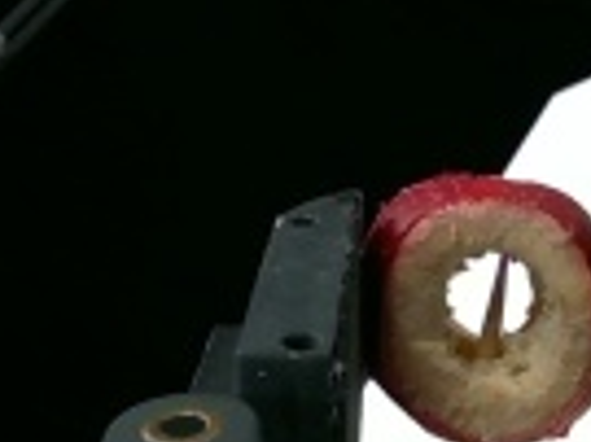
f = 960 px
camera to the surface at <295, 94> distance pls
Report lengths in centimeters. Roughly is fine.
141 centimeters
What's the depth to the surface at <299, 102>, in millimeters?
1409 millimeters
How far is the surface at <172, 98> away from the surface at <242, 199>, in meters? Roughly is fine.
0.17 meters
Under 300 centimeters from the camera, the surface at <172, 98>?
Yes
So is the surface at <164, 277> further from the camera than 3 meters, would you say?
No
